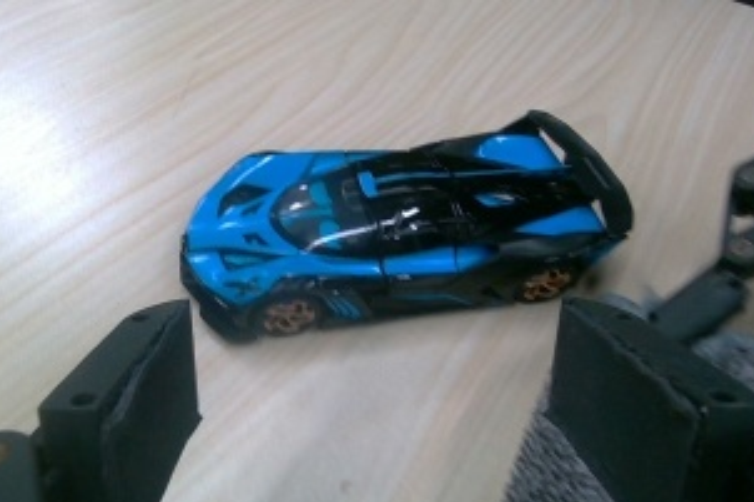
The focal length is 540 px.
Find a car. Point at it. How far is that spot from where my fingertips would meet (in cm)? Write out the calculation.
Where the fingertips would meet: at (368, 336), depth ≈ 11.4 cm
Car: at (393, 231), depth ≈ 17.7 cm
Ahead = object depth - fingertip depth = 17.7 - 11.4 = 6.3 cm
Right of the fingertips ≈ 1.3 cm
Down from the fingertips ≈ -3.0 cm
Straight-line distance = √(ahead² + right² + down²) = √(6.3² + 1.3² + (-3.0)²) = 7.1 cm
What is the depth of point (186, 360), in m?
0.098
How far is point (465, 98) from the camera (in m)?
0.273
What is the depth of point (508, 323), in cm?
19.1
